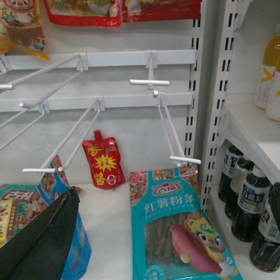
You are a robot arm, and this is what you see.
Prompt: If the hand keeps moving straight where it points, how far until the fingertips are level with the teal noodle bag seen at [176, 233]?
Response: The teal noodle bag seen at [176, 233] is 10 inches ahead.

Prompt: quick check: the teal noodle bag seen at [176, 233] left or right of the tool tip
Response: Right, no doubt.

